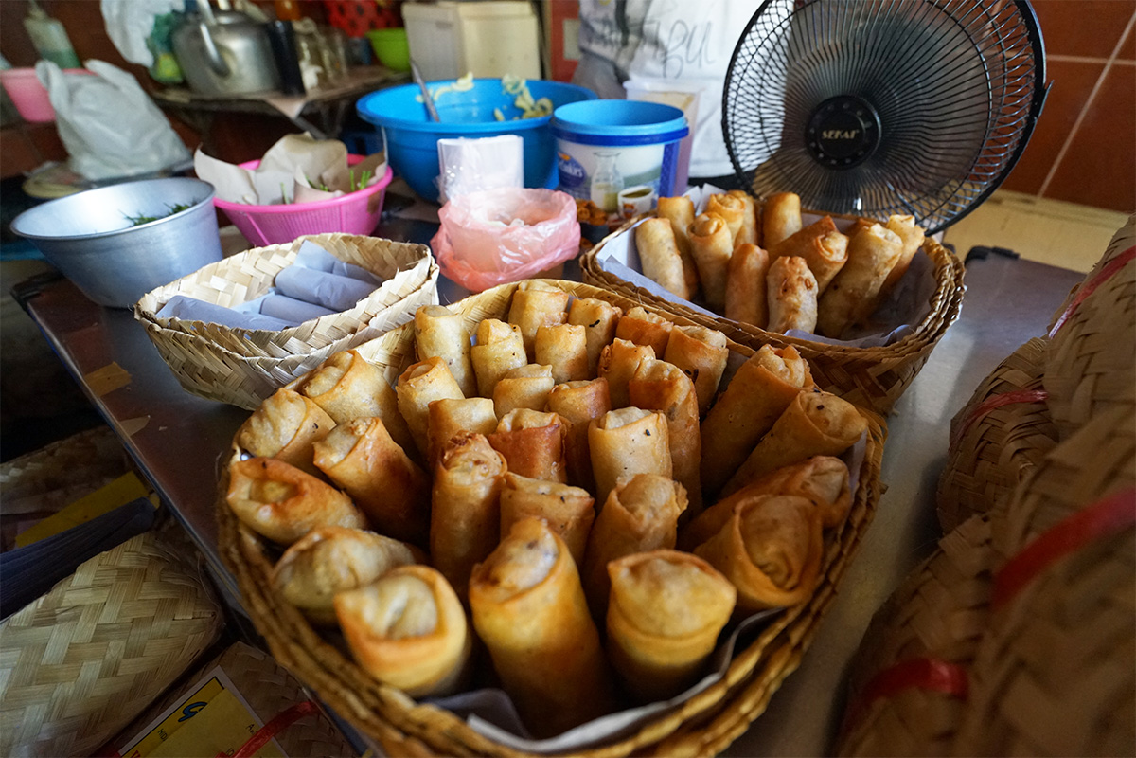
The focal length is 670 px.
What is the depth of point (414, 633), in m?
0.314
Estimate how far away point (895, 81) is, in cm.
61.0
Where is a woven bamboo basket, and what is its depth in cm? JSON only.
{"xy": [825, 360], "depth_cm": 51.9}
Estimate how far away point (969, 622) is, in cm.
32.2
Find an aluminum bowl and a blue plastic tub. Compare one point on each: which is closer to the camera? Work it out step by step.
Aluminum bowl: at (125, 243), depth: about 64.1 cm
Blue plastic tub: at (467, 124), depth: about 86.3 cm
Compare the depths: 64.1 < 86.3
Answer: aluminum bowl
